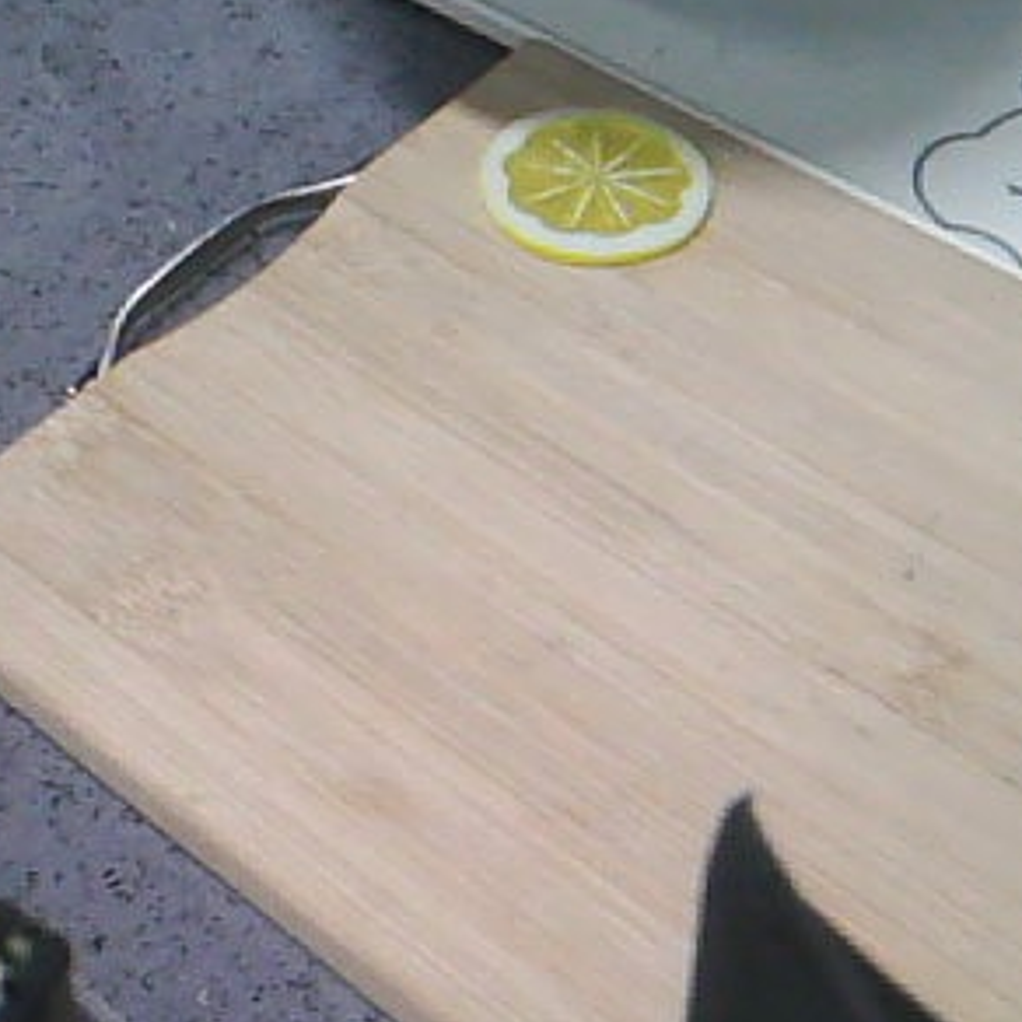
**open gripper how much for the yellow lemon? (in mm) A rough figure will do. Number only.**
58

**Tell me the distance from the camera to the wooden cutting board. (in mm) A rough figure will do. Number only.**
367

**distance camera the yellow lemon
(in mm) A rough figure will do. Number only.**
434

